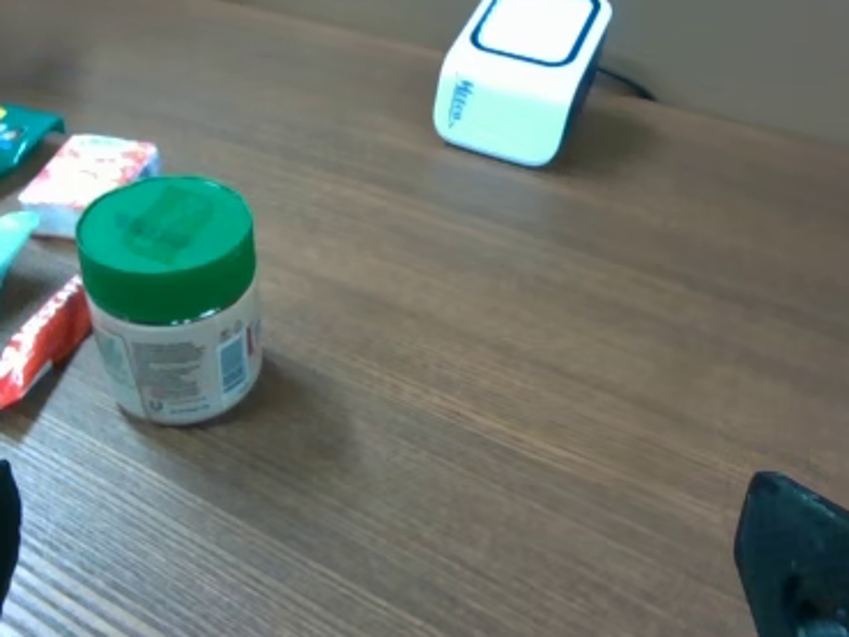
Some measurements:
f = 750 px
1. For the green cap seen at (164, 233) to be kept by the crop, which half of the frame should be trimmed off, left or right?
Right.
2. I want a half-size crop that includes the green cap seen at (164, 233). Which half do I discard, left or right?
Right.
